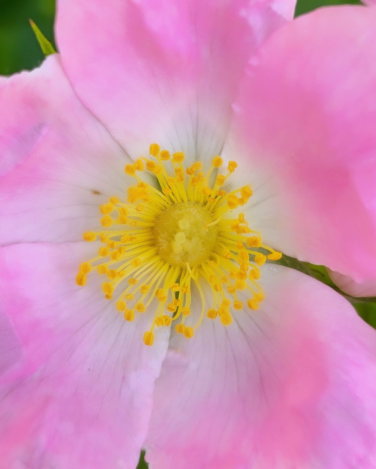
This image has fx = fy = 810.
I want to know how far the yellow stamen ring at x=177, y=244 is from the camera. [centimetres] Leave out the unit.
8.2
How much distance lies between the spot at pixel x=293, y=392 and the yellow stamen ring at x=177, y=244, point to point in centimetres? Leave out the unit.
1.9
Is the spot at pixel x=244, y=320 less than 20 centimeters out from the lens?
yes
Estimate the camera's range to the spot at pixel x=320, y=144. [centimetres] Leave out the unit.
7.4
